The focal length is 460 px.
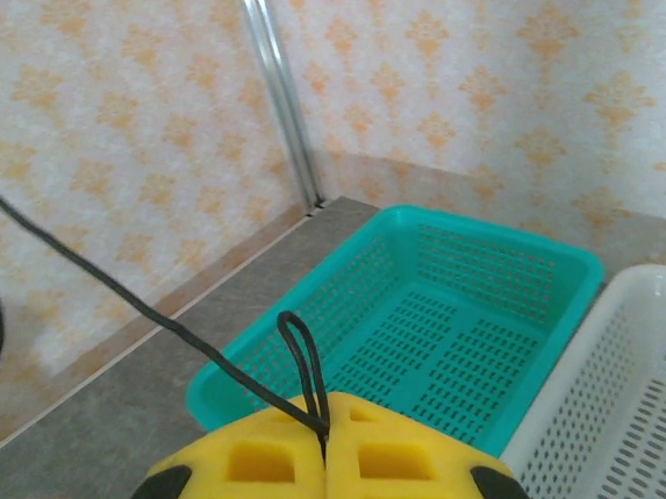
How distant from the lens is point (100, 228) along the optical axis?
0.639m

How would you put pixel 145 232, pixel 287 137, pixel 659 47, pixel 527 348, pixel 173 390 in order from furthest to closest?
pixel 287 137 → pixel 145 232 → pixel 173 390 → pixel 527 348 → pixel 659 47

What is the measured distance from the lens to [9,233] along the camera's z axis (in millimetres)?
564

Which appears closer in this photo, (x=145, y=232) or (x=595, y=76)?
(x=595, y=76)

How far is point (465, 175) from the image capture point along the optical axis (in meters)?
0.612

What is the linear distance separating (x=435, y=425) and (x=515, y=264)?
0.190 metres

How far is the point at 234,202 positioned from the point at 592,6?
0.572 meters

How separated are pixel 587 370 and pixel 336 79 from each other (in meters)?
0.514

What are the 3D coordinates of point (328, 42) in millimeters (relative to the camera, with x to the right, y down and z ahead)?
(-7, -299, 652)

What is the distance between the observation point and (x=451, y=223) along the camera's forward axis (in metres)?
0.535

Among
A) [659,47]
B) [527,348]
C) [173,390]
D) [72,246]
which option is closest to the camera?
[659,47]

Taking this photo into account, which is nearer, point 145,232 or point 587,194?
point 587,194

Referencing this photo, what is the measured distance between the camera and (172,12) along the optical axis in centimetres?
61.5

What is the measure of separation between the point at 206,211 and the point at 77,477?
41.0cm

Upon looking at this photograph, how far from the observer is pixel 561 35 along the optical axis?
1.415 feet

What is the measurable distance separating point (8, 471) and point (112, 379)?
0.143 m

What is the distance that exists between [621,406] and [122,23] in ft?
2.325

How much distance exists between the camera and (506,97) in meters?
0.507

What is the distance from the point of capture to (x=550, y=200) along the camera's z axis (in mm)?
541

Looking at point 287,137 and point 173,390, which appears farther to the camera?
point 287,137

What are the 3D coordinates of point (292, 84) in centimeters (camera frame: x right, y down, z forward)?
(-6.8, -27.7, 75.8)

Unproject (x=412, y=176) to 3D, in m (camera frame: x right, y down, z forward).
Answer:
(0.119, -0.111, 0.685)

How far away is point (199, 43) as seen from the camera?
65.6 cm
